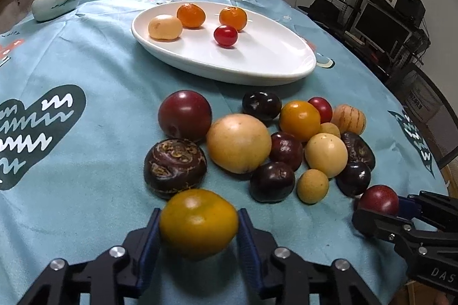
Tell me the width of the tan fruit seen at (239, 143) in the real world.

4.3 cm

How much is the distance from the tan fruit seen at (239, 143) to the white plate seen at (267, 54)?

20.3 cm

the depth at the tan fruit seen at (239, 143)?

13.0 cm

